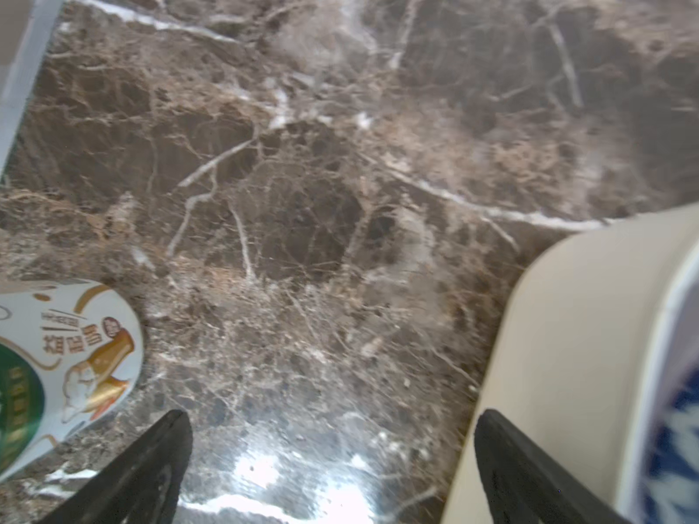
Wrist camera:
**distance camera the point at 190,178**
I'd estimate 14.8 centimeters.

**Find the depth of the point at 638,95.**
It's roughly 15.5 centimeters from the lens.

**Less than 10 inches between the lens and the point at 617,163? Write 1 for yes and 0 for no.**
1

